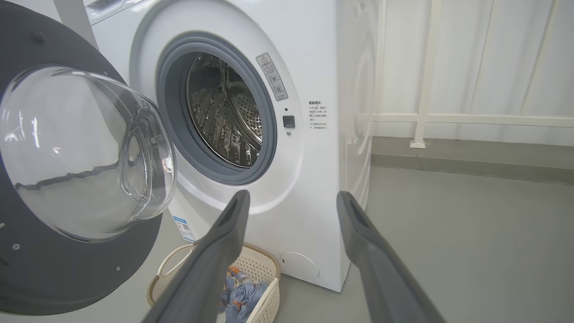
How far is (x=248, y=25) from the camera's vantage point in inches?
14.00

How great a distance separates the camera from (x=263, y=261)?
57.9 cm

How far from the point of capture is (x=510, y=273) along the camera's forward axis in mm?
558

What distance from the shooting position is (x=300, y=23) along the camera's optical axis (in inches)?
12.12

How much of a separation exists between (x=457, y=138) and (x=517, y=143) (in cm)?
25.8

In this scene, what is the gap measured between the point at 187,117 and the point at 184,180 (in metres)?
0.180

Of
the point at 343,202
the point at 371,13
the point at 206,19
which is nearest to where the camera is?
the point at 343,202

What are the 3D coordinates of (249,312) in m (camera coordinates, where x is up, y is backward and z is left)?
(-0.303, -0.498, 0.083)

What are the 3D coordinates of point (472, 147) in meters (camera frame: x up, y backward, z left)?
(0.156, -1.067, -0.929)

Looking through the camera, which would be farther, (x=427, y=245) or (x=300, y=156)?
(x=427, y=245)

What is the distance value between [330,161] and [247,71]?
0.221 meters

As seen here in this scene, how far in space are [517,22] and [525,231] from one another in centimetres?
81.0

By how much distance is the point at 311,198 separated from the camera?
1.477 ft

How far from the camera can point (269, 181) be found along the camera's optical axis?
50.8cm

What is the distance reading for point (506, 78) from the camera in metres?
0.894

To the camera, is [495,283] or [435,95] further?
[435,95]

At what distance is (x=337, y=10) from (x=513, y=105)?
1135 millimetres

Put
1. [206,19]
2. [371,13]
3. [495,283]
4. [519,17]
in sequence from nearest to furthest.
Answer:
[206,19], [371,13], [495,283], [519,17]

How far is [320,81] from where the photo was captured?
0.334 m

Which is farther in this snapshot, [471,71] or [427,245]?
[471,71]

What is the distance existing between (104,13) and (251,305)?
0.742 m

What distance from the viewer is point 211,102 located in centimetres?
71.2

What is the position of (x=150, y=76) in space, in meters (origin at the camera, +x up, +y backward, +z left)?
(0.245, -0.519, 0.325)
